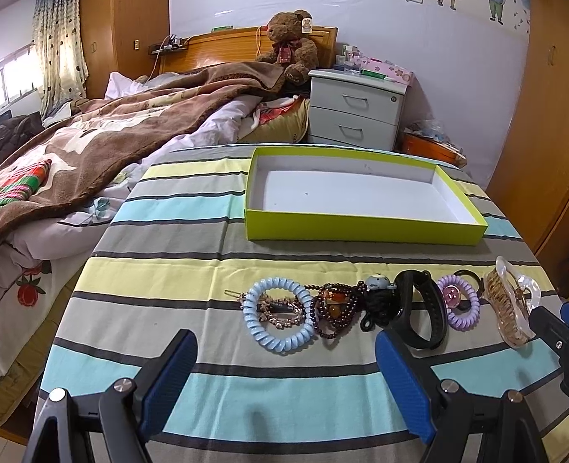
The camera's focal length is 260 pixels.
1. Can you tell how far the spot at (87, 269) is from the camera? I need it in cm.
21 cm
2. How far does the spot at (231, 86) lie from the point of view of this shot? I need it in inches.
34 in
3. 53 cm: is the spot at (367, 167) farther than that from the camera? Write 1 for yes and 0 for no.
0
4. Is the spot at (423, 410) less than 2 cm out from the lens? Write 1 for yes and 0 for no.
0
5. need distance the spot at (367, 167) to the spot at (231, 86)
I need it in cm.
75 cm
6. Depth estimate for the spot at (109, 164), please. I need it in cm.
48 cm
